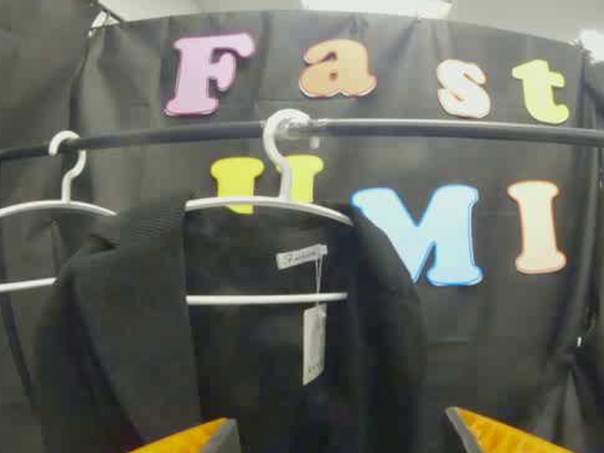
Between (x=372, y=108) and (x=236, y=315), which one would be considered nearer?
(x=236, y=315)

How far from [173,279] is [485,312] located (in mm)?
912

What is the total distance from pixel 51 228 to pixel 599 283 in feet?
5.298

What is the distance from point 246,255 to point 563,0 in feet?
11.332

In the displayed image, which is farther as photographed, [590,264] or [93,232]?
[590,264]

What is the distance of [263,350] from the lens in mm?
387

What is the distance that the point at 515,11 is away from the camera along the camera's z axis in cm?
250.3

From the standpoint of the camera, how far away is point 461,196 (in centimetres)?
100.1

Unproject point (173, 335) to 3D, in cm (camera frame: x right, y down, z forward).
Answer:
(-9.8, 9.2, 27.6)

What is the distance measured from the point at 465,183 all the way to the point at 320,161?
0.422 m

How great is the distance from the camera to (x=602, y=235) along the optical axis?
803 millimetres

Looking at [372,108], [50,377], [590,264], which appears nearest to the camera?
[50,377]

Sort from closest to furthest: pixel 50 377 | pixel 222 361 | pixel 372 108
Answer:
pixel 50 377 → pixel 222 361 → pixel 372 108

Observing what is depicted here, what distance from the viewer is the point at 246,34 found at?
1.231 meters

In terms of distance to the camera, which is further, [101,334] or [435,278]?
[435,278]

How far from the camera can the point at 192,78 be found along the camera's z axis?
1.236 m

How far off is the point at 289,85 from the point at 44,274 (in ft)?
3.446

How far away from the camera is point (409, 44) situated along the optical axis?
1.127m

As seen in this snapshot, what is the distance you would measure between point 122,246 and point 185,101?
110.6 centimetres

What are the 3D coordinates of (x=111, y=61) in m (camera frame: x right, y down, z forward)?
(-0.720, -0.683, 1.230)

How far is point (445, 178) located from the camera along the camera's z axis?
1.025m

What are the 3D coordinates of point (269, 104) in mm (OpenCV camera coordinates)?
(-108, -438, 1205)

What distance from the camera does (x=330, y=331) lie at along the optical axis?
0.429 metres
